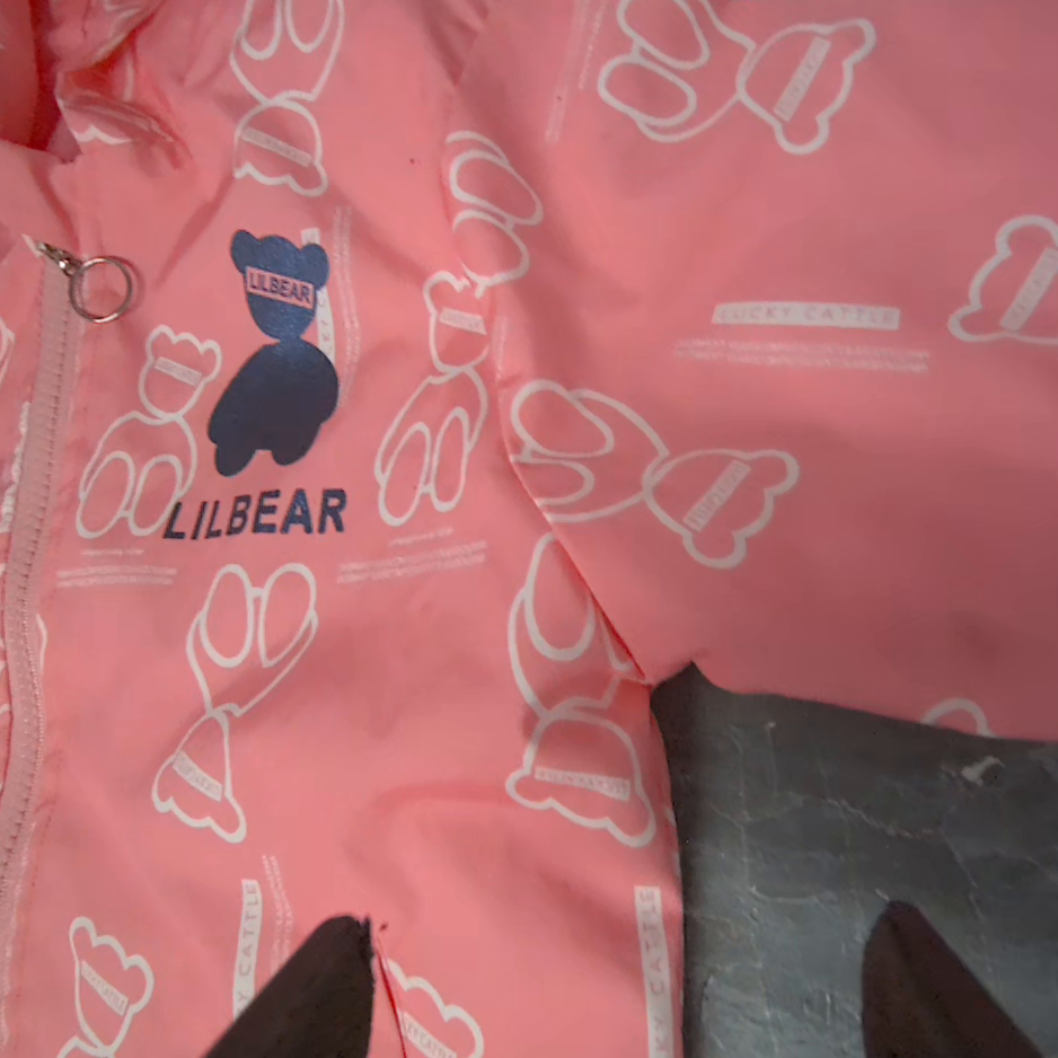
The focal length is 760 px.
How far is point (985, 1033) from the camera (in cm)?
7.3
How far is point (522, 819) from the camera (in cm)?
16.5
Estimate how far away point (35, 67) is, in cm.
27.5
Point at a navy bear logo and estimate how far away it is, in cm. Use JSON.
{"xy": [273, 408], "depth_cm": 22.3}
